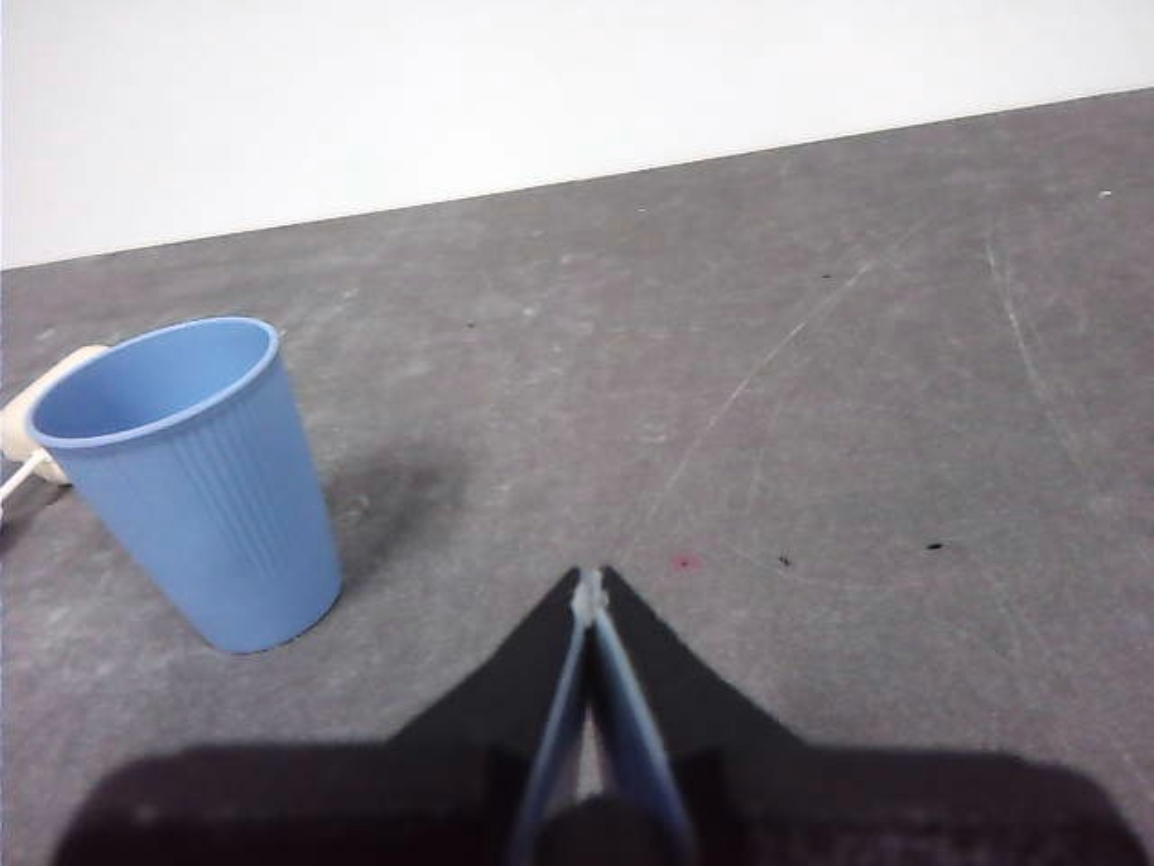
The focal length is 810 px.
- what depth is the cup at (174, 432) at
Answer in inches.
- 9.5 in
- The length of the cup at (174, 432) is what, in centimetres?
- 11.7 cm
